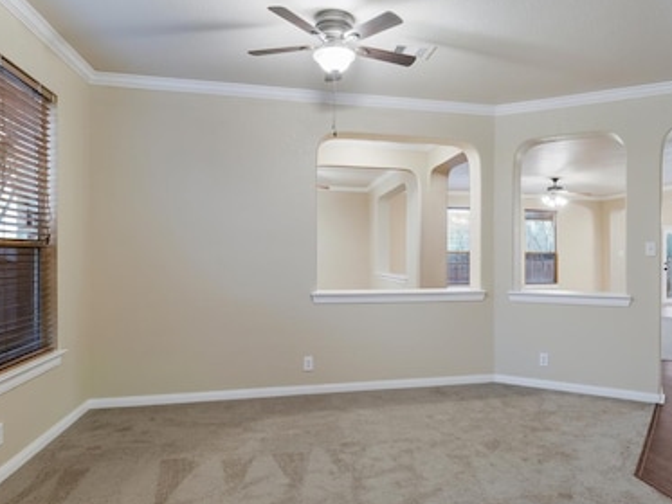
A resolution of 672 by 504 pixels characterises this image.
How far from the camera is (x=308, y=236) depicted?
4.51 metres

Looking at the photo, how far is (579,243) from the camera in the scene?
38.0ft

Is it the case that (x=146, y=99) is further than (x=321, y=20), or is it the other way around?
(x=146, y=99)

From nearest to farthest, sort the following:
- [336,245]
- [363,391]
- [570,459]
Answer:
[570,459] → [363,391] → [336,245]

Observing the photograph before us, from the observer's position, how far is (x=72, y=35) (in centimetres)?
357

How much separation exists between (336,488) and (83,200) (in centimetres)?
280

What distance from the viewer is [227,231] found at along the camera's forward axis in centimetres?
443

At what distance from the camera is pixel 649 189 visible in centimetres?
397

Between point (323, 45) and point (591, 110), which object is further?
point (591, 110)

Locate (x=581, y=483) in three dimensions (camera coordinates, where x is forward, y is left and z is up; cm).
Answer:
(258, -125, -118)

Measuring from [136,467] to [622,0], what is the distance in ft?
11.9

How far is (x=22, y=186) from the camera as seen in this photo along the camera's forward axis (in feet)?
10.9

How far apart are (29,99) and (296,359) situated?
8.26 ft

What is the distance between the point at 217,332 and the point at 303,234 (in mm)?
1025

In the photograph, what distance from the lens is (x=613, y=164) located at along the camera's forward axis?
756 cm

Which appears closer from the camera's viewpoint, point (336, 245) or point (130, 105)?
point (130, 105)

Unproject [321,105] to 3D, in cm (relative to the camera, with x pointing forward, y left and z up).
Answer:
(455, 9, 122)

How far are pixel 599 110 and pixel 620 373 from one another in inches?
85.2

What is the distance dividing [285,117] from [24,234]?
2044mm

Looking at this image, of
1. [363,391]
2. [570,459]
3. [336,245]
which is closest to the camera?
[570,459]

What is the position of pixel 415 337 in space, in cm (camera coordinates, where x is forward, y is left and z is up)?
(463, -71, -75)

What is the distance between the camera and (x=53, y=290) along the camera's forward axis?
3.70 m

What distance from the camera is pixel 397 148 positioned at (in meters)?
6.37
